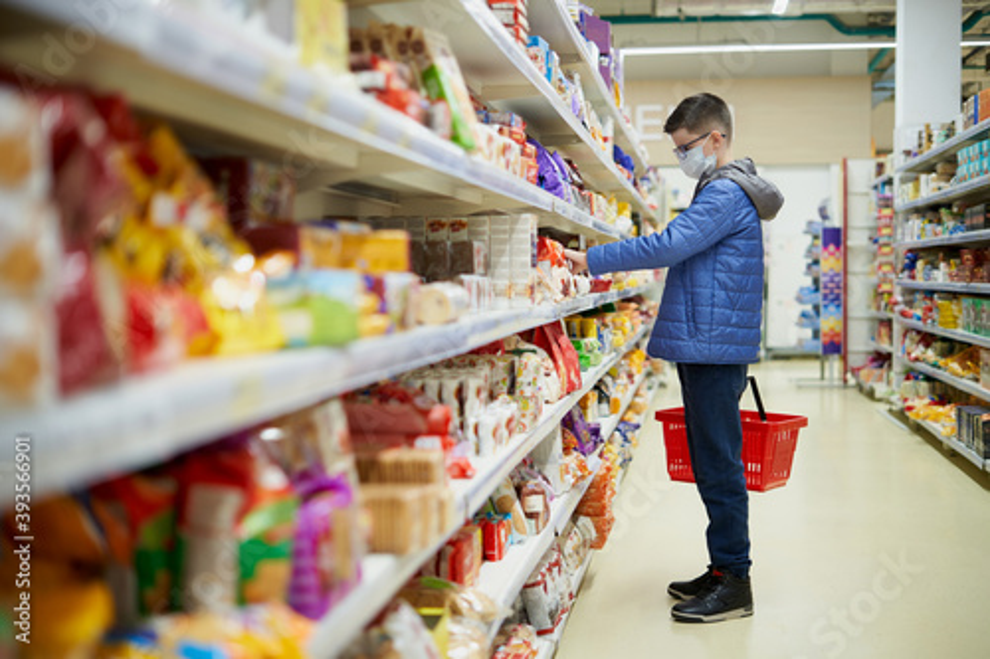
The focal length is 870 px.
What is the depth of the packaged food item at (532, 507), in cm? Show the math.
Edges: (525, 482), (539, 533)
True size ≈ 17.2 cm
Size in pixels = √((539 − 525)² + (533 − 482)²) = 53 px
Depth = focal length × true size / size in pixels = 870 × 17.2 / 53 = 282.3 cm
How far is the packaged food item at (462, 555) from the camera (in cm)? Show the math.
Edges: (466, 525), (466, 586)
True size ≈ 15.3 cm
Size in pixels = 586 − 525 = 61 px
Depth = focal length × true size / size in pixels = 870 × 15.3 / 61 = 218.2 cm
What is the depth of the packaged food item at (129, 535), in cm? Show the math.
Edges: (132, 473), (162, 612)
True size ≈ 17.3 cm
Size in pixels = √((162 − 132)² + (612 − 473)²) = 142 px
Depth = focal length × true size / size in pixels = 870 × 17.3 / 142 = 106.0 cm
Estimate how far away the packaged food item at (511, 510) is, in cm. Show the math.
Edges: (499, 484), (520, 542)
True size ≈ 18.9 cm
Size in pixels = √((520 − 499)² + (542 − 484)²) = 62 px
Depth = focal length × true size / size in pixels = 870 × 18.9 / 62 = 265.2 cm
